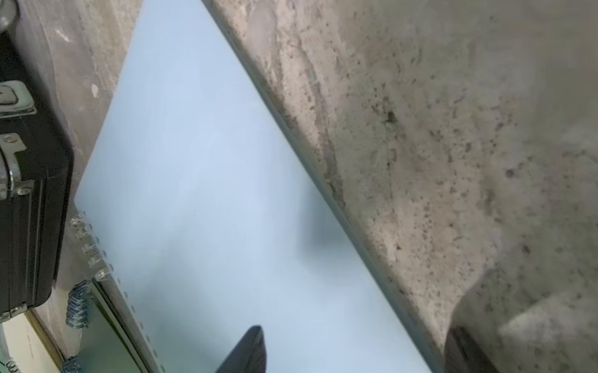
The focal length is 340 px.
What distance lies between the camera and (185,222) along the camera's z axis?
177mm

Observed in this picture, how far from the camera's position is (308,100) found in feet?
0.359

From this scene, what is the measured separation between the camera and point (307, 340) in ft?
0.451

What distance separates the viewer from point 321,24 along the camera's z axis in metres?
0.099

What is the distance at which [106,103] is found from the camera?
20.8cm

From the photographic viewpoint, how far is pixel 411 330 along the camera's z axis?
0.346 feet

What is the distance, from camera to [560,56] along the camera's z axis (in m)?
0.062

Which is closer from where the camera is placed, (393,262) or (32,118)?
(393,262)

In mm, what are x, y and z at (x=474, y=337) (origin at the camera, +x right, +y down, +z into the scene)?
(49, 39, 91)

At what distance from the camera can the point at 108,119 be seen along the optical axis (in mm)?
206

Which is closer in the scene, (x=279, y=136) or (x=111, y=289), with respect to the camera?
(x=279, y=136)

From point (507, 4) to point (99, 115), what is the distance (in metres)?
0.223

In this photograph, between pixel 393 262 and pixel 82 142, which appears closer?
pixel 393 262

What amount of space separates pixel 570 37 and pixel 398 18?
4.0cm

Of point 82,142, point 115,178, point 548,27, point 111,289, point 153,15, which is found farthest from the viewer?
point 111,289

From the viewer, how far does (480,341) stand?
0.296 feet

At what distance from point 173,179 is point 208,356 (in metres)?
0.091

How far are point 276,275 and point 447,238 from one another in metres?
0.073

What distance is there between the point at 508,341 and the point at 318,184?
0.227ft

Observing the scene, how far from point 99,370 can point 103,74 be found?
10.01 inches

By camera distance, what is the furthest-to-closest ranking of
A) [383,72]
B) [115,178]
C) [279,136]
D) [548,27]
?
1. [115,178]
2. [279,136]
3. [383,72]
4. [548,27]

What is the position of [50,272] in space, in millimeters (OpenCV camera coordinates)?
(-220, 70, 350)

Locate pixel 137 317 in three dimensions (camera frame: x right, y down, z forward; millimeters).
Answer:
(-103, 79, 248)
